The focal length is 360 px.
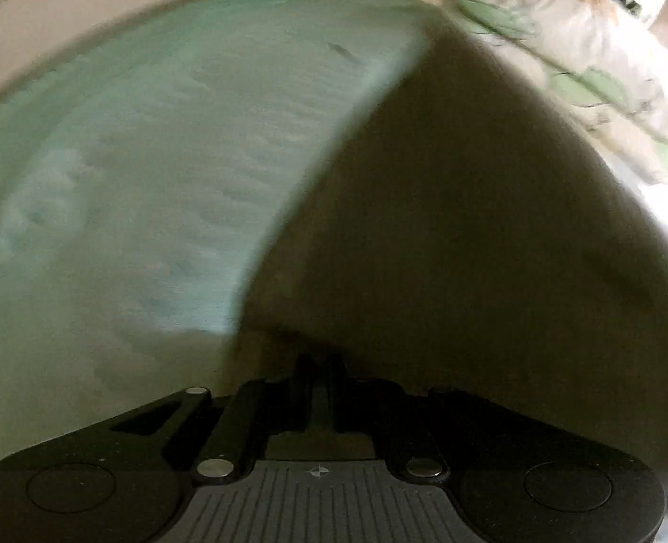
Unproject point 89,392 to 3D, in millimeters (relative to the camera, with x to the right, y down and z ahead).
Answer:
(-129, 63, 148)

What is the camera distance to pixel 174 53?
31.0cm

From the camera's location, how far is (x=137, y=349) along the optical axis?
0.549ft

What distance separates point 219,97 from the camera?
0.29 metres

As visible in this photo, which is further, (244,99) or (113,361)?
(244,99)

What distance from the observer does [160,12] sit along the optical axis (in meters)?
0.33

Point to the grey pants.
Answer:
(464, 250)

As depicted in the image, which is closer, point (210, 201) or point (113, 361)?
point (113, 361)

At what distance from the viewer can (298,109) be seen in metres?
0.31

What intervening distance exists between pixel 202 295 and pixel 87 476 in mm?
147

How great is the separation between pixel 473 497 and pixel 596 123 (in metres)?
0.75

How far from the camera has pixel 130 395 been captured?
155 millimetres

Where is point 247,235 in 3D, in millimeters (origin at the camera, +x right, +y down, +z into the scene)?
(-54, -23, 220)

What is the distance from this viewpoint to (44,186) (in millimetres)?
190

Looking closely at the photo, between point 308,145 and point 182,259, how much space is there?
145 millimetres

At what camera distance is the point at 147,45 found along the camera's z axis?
30.4 centimetres

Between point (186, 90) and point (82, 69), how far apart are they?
128mm
